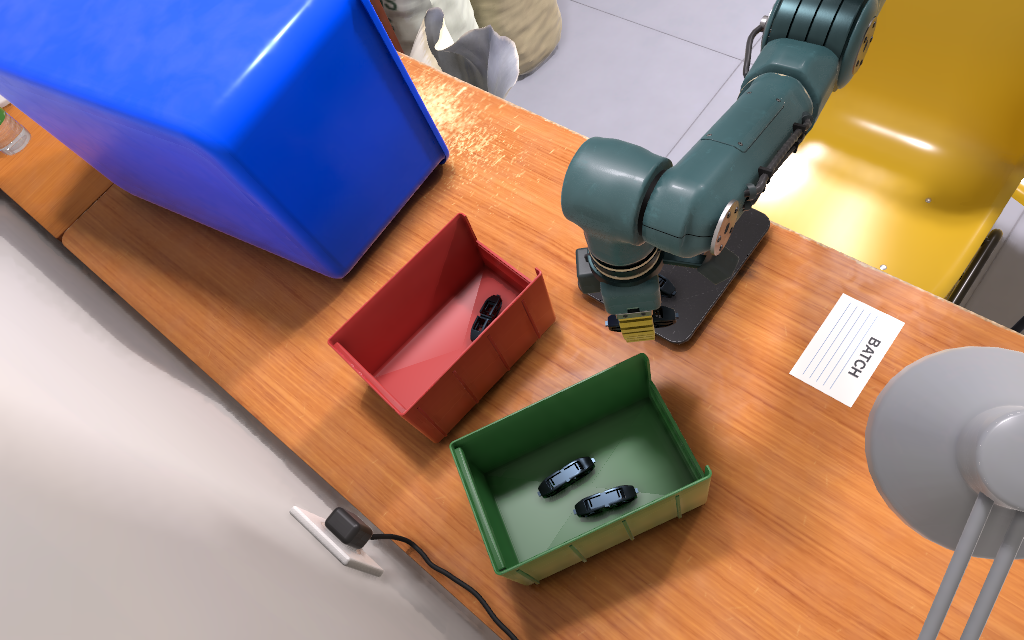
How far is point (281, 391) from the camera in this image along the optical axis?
3.295 feet

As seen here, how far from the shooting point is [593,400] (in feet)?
2.693

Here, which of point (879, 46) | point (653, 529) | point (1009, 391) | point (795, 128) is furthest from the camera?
point (879, 46)

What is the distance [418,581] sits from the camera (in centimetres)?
88.9

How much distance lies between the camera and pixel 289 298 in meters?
1.075

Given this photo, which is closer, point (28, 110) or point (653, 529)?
point (653, 529)

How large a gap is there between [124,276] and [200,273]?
0.474 feet

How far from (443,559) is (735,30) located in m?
1.836

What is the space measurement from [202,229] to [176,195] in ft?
0.398

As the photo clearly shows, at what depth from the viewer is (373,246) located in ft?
3.550

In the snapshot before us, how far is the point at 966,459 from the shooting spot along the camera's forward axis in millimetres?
383

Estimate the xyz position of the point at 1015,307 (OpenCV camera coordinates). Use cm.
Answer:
(109.7, -2.7, 156.0)

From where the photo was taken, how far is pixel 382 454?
926mm

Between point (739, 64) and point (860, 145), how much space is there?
3.048 feet

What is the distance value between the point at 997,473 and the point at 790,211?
2.960 ft

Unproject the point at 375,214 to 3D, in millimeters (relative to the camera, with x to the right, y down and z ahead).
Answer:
(-195, -151, 1022)

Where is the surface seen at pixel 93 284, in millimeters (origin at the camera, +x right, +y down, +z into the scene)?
(-728, -62, 1246)

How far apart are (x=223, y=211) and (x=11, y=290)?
35.2 centimetres

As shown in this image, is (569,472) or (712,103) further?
(712,103)

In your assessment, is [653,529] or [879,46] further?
[879,46]

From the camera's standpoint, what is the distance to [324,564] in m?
0.604

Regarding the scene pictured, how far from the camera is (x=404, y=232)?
108.0 centimetres

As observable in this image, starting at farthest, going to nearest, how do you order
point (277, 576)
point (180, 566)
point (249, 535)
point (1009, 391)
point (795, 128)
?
point (795, 128) → point (249, 535) → point (277, 576) → point (1009, 391) → point (180, 566)
